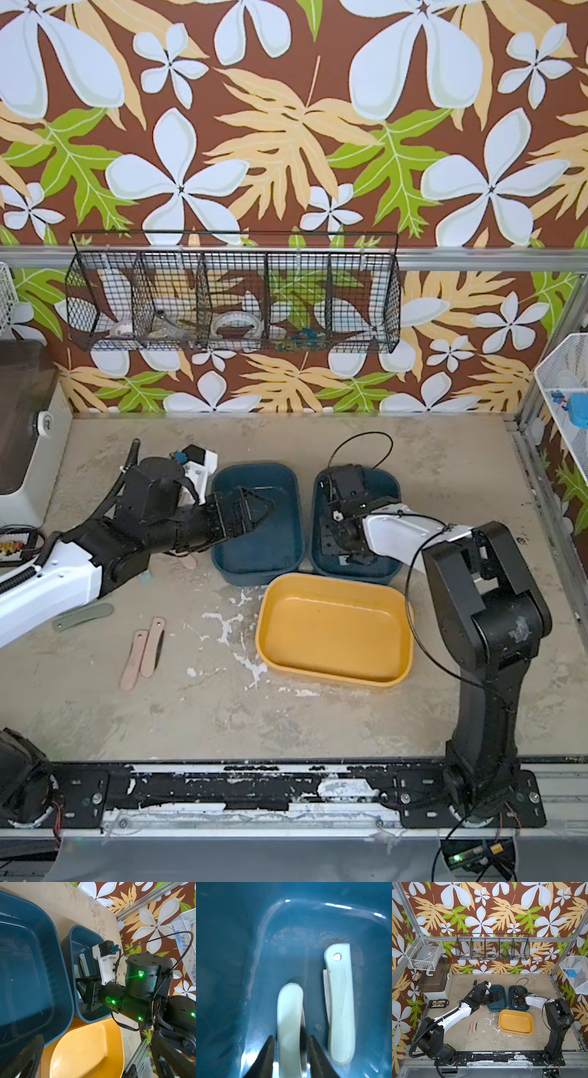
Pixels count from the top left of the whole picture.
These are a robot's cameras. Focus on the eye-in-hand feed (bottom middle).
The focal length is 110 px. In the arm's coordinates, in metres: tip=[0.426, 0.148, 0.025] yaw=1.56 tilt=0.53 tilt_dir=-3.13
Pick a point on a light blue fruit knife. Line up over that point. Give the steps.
Light blue fruit knife: pixel (289, 1014)
Spot straight below the gripper: (290, 1042)
Offset right in the picture ≈ 0.000 m
Offset up in the picture ≈ 0.023 m
Picture right, in the arm's axes = (cos(yaw), sin(yaw)) = (cos(1.56), sin(1.56)) = (0.011, 1.000)
Picture up, in the arm's axes = (-sin(yaw), cos(yaw)) = (-1.000, 0.011)
Move = offset right × picture right + offset up × picture up = 0.000 × (0.011, 1.000) + 0.023 × (-1.000, 0.011) = (-0.023, 0.000) m
New position = tip + move = (0.426, 0.148) + (-0.023, 0.000) = (0.403, 0.148) m
Length of the move = √((-0.023)² + 0.000²) = 0.023 m
Already lined up (within 0.02 m)? 0.023 ≥ 0.02, so no
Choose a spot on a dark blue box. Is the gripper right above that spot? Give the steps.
Dark blue box: pixel (202, 967)
Spot straight below the gripper: (290, 1042)
Offset right in the picture ≈ -0.047 m
Offset up in the picture ≈ 0.054 m
Picture right, in the arm's axes = (cos(yaw), sin(yaw)) = (cos(1.56), sin(1.56)) = (0.011, 1.000)
Picture up, in the arm's axes = (-sin(yaw), cos(yaw)) = (-1.000, 0.011)
Move = offset right × picture right + offset up × picture up = -0.047 × (0.011, 1.000) + 0.054 × (-1.000, 0.011) = (-0.055, -0.046) m
New position = tip + move = (0.426, 0.148) + (-0.055, -0.046) = (0.371, 0.102) m
Length of the move = √((-0.055)² + (-0.046)²) = 0.072 m
Lined up (within 0.02 m)? 0.072 ≥ 0.02, so no
